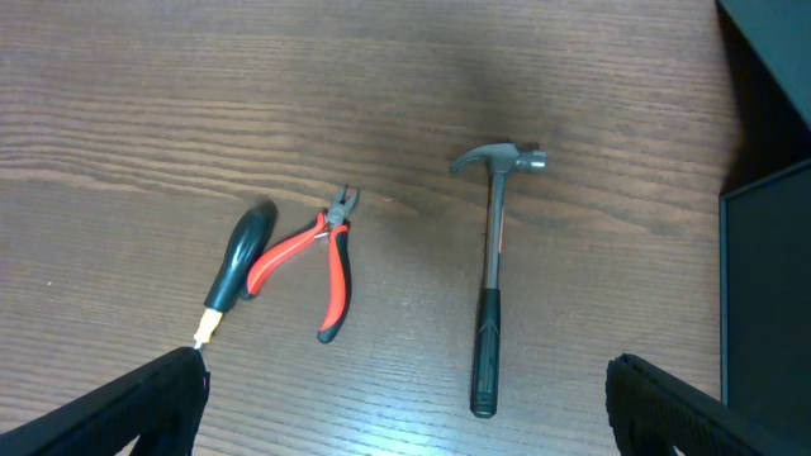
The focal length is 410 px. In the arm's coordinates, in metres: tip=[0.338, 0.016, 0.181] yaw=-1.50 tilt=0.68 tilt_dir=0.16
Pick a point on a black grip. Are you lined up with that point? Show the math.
Black grip: pixel (488, 323)
Going straight down, the gripper lands at: (427, 340)
Gap right in the image ≈ 0.040 m
Gap up in the image ≈ 0.011 m
Image right, in the arm's axes = (cos(yaw), sin(yaw)) = (cos(-1.50), sin(-1.50)) = (0.071, -0.997)
Image up, in the arm's axes = (-sin(yaw), cos(yaw)) = (0.997, 0.071)
Move = gap right × image right + gap up × image up = 0.040 × (0.071, -0.997) + 0.011 × (0.997, 0.071) = (0.014, -0.039) m
Target = tip + move = (0.338, 0.016) + (0.014, -0.039) = (0.352, -0.023) m
Distance to move = √(0.014² + (-0.039)²) = 0.041 m
Lined up (within 0.02 m)? 0.041 ≥ 0.02, so no
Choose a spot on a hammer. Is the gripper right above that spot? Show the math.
Hammer: pixel (504, 160)
Going straight down, the gripper lands at: (427, 340)
Gap right in the image ≈ 0.055 m
Gap up in the image ≈ 0.123 m
Image right, in the arm's axes = (cos(yaw), sin(yaw)) = (cos(-1.50), sin(-1.50)) = (0.071, -0.997)
Image up, in the arm's axes = (-sin(yaw), cos(yaw)) = (0.997, 0.071)
Move = gap right × image right + gap up × image up = 0.055 × (0.071, -0.997) + 0.123 × (0.997, 0.071) = (0.127, -0.046) m
Target = tip + move = (0.338, 0.016) + (0.127, -0.046) = (0.465, -0.030) m
Distance to move = √(0.127² + (-0.046)²) = 0.135 m
Lined up (within 0.02 m)? 0.135 ≥ 0.02, so no
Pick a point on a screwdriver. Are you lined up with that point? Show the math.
Screwdriver: pixel (249, 240)
Going straight down, the gripper lands at: (427, 340)
Gap right in the image ≈ -0.124 m
Gap up in the image ≈ 0.067 m
Image right, in the arm's axes = (cos(yaw), sin(yaw)) = (cos(-1.50), sin(-1.50)) = (0.071, -0.997)
Image up, in the arm's axes = (-sin(yaw), cos(yaw)) = (0.997, 0.071)
Move = gap right × image right + gap up × image up = -0.124 × (0.071, -0.997) + 0.067 × (0.997, 0.071) = (0.058, 0.128) m
Target = tip + move = (0.338, 0.016) + (0.058, 0.128) = (0.396, 0.144) m
Distance to move = √(0.058² + 0.128²) = 0.141 m
Lined up (within 0.02 m)? 0.141 ≥ 0.02, so no
